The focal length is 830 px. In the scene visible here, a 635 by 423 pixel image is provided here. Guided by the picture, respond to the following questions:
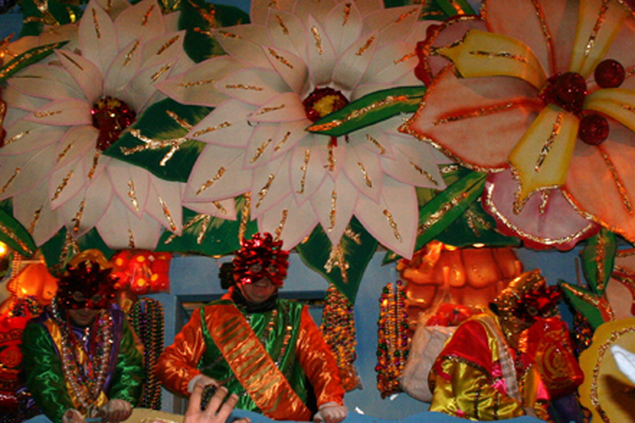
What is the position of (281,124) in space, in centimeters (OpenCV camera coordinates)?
(-10, -25, 240)

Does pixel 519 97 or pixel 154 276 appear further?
pixel 154 276

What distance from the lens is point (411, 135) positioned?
244cm

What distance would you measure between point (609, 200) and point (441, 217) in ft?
1.58

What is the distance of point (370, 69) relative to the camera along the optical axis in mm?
2424

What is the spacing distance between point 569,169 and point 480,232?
367 millimetres

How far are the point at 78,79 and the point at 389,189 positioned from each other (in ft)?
3.21

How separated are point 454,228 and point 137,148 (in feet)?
3.18

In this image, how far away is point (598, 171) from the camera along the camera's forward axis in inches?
88.2

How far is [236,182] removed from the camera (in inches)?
96.5

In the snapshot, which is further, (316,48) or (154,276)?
(154,276)

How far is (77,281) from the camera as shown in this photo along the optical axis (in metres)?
2.54

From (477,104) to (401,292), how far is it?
764 millimetres

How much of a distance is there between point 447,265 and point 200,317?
1015 millimetres

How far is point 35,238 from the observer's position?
254 centimetres

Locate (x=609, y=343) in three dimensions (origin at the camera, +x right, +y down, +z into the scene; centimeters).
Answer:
(79, 35, 223)

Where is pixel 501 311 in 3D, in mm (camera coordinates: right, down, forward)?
(644, 348, 2899)

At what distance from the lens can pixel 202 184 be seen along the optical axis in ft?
8.06

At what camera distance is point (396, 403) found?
274 cm

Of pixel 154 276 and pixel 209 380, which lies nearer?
pixel 209 380

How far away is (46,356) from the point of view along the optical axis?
8.47 ft
